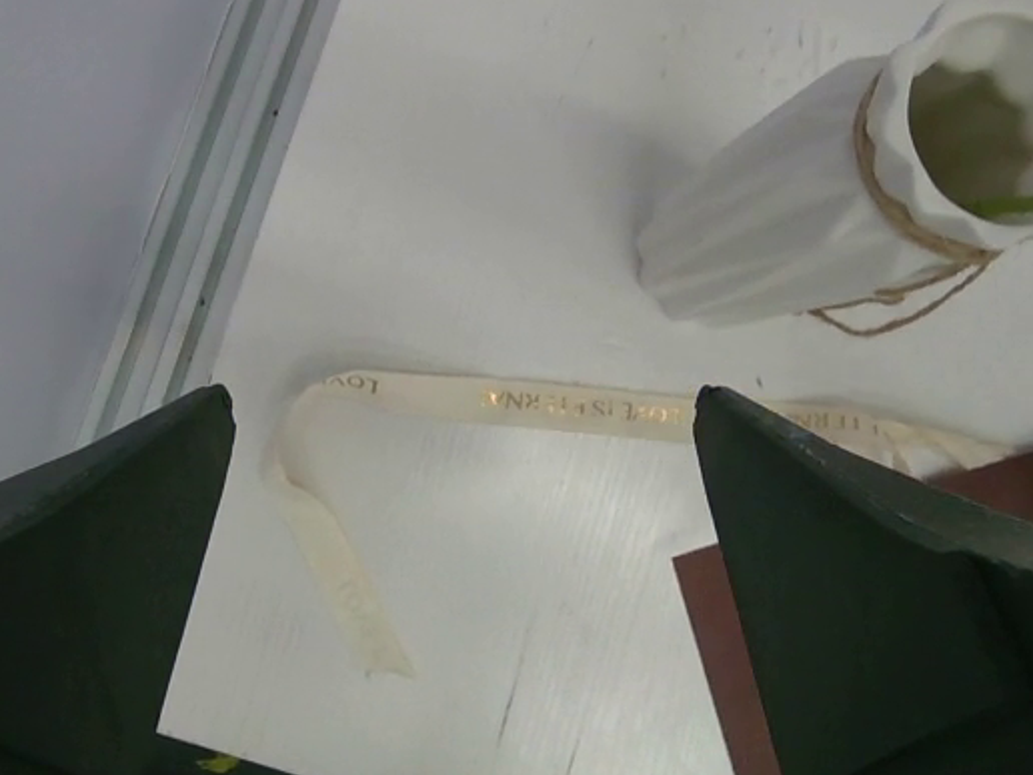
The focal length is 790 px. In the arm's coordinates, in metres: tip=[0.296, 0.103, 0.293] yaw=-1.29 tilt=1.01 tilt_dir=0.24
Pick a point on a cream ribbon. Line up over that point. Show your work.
Cream ribbon: pixel (533, 405)
Where the gripper would land: (434, 408)
Offset right in the picture ≈ 0.054 m
Offset up in the picture ≈ 0.002 m
Picture right, in the arm's axes = (cos(yaw), sin(yaw)) = (cos(-1.29), sin(-1.29)) = (0.277, -0.961)
Picture up, in the arm's axes = (-sin(yaw), cos(yaw)) = (0.961, 0.277)
Move = offset right × picture right + offset up × picture up = 0.054 × (0.277, -0.961) + 0.002 × (0.961, 0.277) = (0.017, -0.051) m
Target = tip + move = (0.296, 0.103) + (0.017, -0.051) = (0.313, 0.052) m
Distance to move = √(0.017² + (-0.051)²) = 0.054 m
Already lined up (within 0.02 m)? 0.054 ≥ 0.02, so no
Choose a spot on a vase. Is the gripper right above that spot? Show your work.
Vase: pixel (831, 209)
Where the gripper would land: (434, 408)
Offset right in the picture ≈ 0.118 m
Offset up in the picture ≈ 0.061 m
Picture right, in the arm's axes = (cos(yaw), sin(yaw)) = (cos(-1.29), sin(-1.29)) = (0.277, -0.961)
Picture up, in the arm's axes = (-sin(yaw), cos(yaw)) = (0.961, 0.277)
Move = offset right × picture right + offset up × picture up = 0.118 × (0.277, -0.961) + 0.061 × (0.961, 0.277) = (0.091, -0.097) m
Target = tip + move = (0.296, 0.103) + (0.091, -0.097) = (0.387, 0.006) m
Distance to move = √(0.091² + (-0.097)²) = 0.133 m
Lined up (within 0.02 m)? 0.133 ≥ 0.02, so no
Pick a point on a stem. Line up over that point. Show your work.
Stem: pixel (991, 209)
Where the gripper would land: (434, 408)
Offset right in the picture ≈ 0.153 m
Offset up in the picture ≈ 0.056 m
Picture right, in the arm's axes = (cos(yaw), sin(yaw)) = (cos(-1.29), sin(-1.29)) = (0.277, -0.961)
Picture up, in the arm's axes = (-sin(yaw), cos(yaw)) = (0.961, 0.277)
Move = offset right × picture right + offset up × picture up = 0.153 × (0.277, -0.961) + 0.056 × (0.961, 0.277) = (0.096, -0.132) m
Target = tip + move = (0.296, 0.103) + (0.096, -0.132) = (0.392, -0.029) m
Distance to move = √(0.096² + (-0.132)²) = 0.163 m
Already lined up (within 0.02 m)? 0.163 ≥ 0.02, so no
